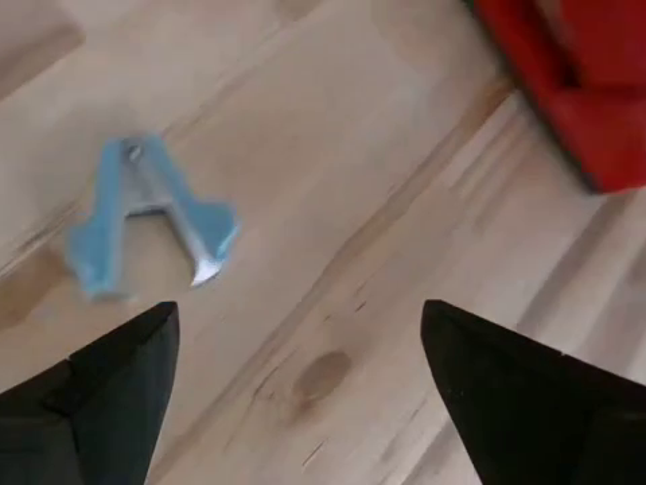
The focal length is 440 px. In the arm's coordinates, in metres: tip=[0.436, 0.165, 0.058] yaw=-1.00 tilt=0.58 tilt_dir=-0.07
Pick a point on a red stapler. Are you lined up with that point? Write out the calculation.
Red stapler: at (598, 61)
Spot straight below the gripper: (231, 306)
Gap right in the picture: about 0.162 m
Gap up in the picture: about 0.110 m
Picture right, in the arm's axes = (cos(yaw), sin(yaw)) = (cos(-1.00), sin(-1.00)) = (0.540, -0.841)
Picture up, in the arm's axes = (-sin(yaw), cos(yaw)) = (0.841, 0.540)
Move = gap right * picture right + gap up * picture up = 0.162 * (0.540, -0.841) + 0.110 * (0.841, 0.540) = (0.180, -0.077) m
New position = tip + move = (0.436, 0.165) + (0.180, -0.077) = (0.616, 0.088) m
Distance to move = sqrt(0.180^2 + (-0.077)^2) = 0.196 m
Lined up (within 0.02 m)? 0.196 >= 0.02, so no
